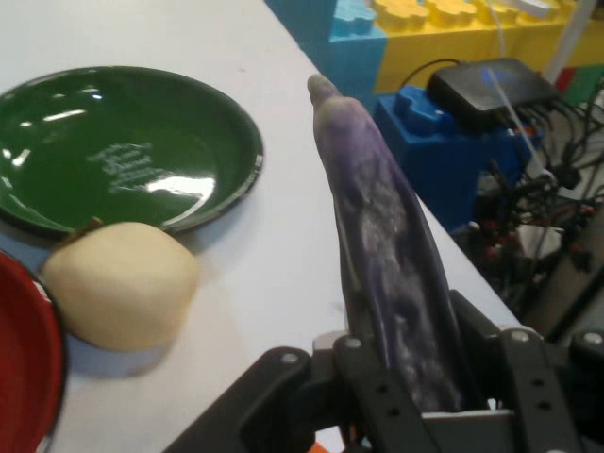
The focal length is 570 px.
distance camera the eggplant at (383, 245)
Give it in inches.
The depth is 7.0 inches.
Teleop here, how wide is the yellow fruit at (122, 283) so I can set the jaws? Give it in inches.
3.5 inches, roughly.
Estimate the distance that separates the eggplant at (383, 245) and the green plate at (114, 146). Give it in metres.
The distance is about 0.369 metres.
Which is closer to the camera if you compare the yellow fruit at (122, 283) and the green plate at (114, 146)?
Looks like the yellow fruit.
